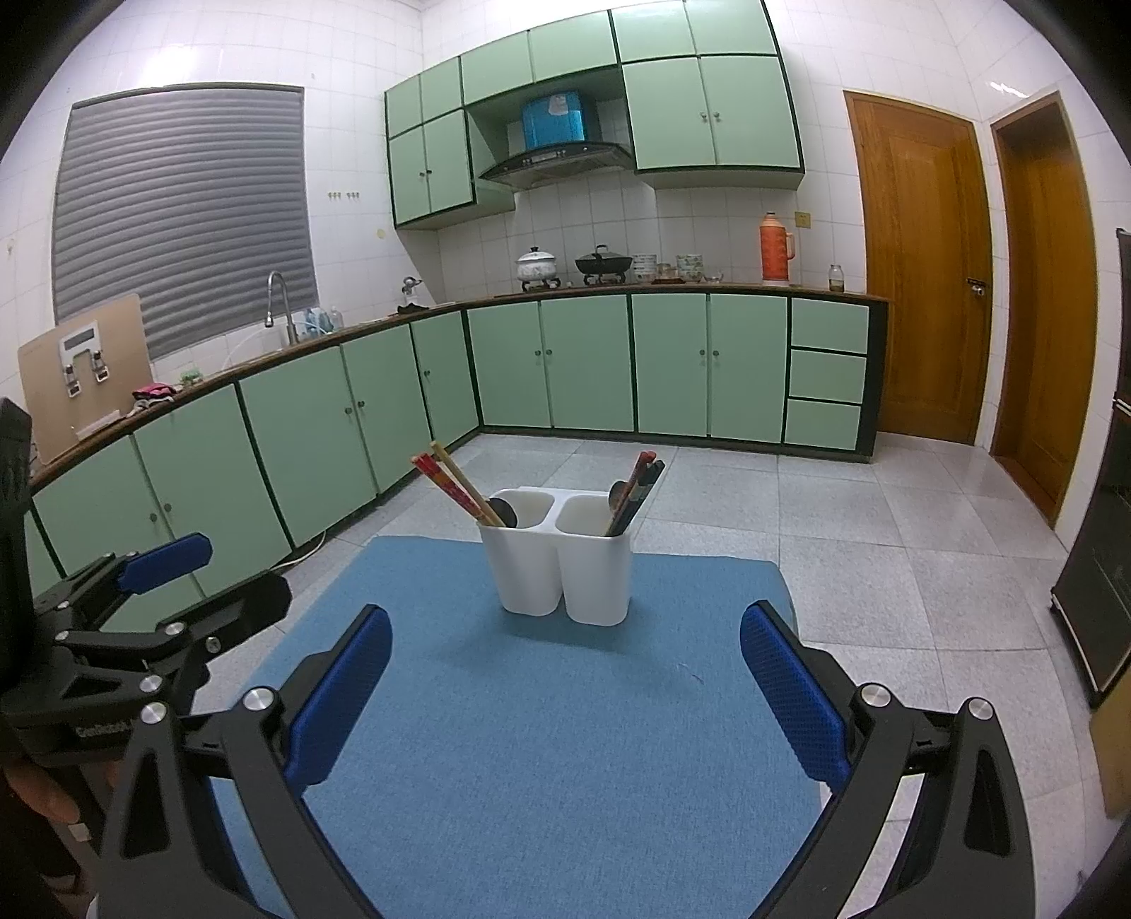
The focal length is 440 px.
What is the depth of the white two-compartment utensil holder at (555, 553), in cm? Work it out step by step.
Actual size ≈ 14.5 cm
Opposite edges: (485, 551), (631, 560)
Size in the image = √((631 - 485)² + (560 - 551)²) = 146 px
Depth = focal length · actual size / size in the image = 440 · 14.5 / 146 = 43.7 cm
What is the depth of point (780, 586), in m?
0.47
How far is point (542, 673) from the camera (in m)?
0.39
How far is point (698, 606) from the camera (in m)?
0.45
